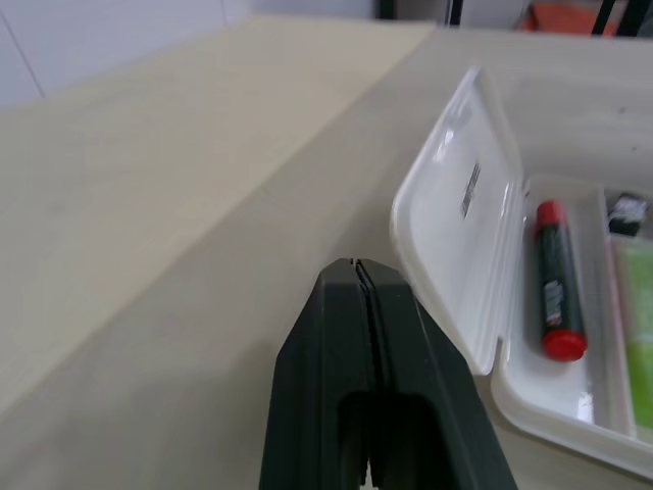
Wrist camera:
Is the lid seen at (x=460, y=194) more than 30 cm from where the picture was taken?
no
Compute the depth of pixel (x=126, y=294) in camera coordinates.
~23 cm
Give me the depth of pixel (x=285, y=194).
~30 cm
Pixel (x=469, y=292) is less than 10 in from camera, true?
yes
